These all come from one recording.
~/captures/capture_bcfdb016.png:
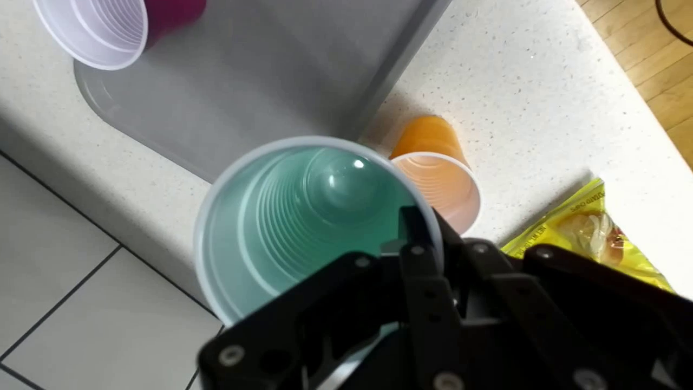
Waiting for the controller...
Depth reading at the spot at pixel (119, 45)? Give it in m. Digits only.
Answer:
0.329
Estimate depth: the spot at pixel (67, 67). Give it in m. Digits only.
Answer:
0.460
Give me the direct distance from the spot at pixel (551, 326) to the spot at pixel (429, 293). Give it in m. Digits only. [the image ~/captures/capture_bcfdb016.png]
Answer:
0.027
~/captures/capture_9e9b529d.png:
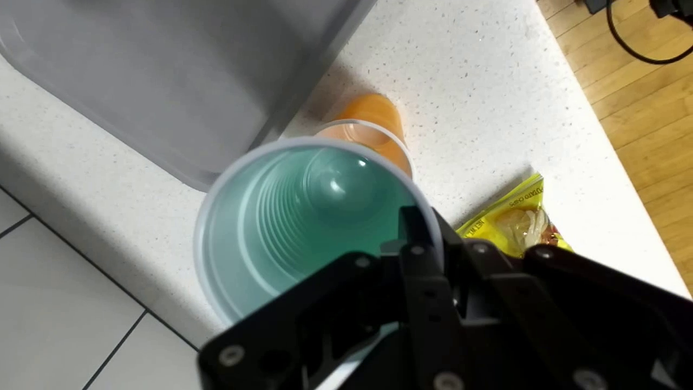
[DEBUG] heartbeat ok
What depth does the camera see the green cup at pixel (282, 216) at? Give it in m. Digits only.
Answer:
0.209
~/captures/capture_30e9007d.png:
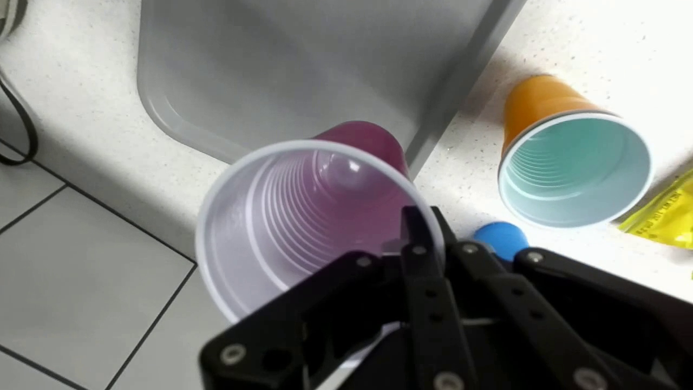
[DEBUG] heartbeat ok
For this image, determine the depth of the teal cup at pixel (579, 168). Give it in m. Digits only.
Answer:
0.317
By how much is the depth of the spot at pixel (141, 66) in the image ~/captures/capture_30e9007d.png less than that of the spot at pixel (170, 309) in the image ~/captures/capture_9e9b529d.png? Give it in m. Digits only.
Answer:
0.164
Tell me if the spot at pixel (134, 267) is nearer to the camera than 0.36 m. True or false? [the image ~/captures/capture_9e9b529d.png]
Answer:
False.
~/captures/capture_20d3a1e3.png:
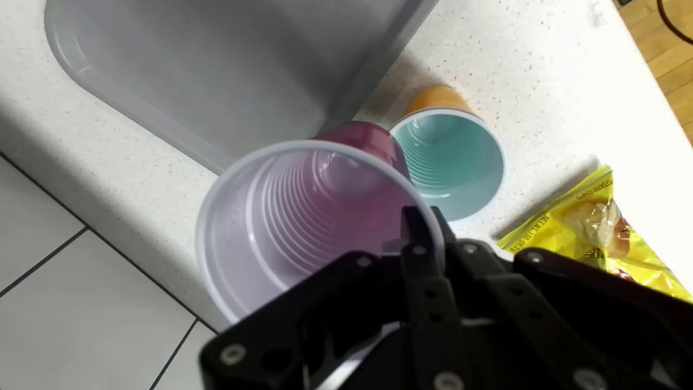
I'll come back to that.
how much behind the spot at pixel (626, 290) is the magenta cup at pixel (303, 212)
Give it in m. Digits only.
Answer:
0.119
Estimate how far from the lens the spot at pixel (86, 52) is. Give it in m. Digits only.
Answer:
0.420
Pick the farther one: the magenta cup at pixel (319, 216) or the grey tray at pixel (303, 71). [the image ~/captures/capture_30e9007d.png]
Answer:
grey tray
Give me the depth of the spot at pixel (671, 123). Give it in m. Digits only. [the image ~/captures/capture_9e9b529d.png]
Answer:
1.078
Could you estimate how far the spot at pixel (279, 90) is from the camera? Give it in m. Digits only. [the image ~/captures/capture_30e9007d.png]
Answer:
0.400
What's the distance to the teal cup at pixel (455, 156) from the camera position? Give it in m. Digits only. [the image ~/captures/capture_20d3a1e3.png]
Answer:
0.353
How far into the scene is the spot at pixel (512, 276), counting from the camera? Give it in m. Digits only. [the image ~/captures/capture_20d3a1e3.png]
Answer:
0.105
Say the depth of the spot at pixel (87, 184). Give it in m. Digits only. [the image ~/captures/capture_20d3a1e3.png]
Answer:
0.511
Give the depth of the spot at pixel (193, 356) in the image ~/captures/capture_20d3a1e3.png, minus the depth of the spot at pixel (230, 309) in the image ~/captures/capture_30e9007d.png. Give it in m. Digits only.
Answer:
0.392
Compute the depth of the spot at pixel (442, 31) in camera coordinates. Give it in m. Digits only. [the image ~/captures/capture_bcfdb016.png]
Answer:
0.354
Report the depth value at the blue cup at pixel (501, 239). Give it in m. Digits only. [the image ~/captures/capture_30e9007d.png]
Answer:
0.414
